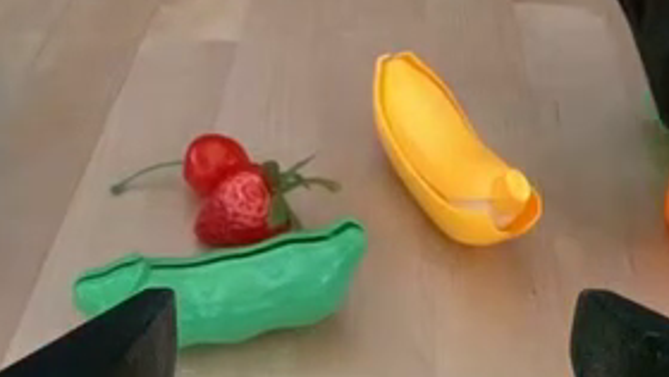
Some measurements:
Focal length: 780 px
the depth at the green pea pod at (228, 287) in cm? Number only.

23.5

Identify the one closer to the camera: the spot at (309, 146) or the yellow banana at (452, 151).

yellow banana at (452, 151)

Verify: the spot at (180, 235) has smaller depth from the camera than the spot at (400, 44). (Y/N)

Y

